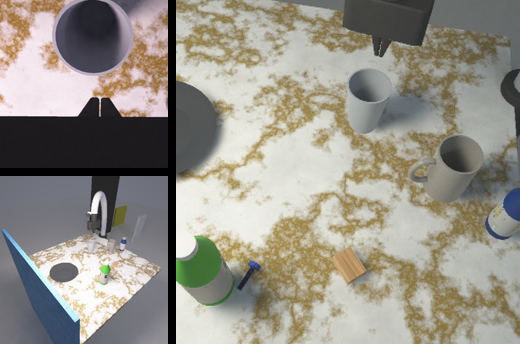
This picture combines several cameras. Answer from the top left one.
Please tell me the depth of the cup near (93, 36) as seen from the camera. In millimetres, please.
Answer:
293
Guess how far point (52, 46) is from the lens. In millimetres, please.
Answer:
316
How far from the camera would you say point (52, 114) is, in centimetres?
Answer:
37.1
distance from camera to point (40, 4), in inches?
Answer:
11.4
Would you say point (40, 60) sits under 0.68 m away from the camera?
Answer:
Yes.
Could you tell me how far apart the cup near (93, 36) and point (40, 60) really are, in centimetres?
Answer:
8.7
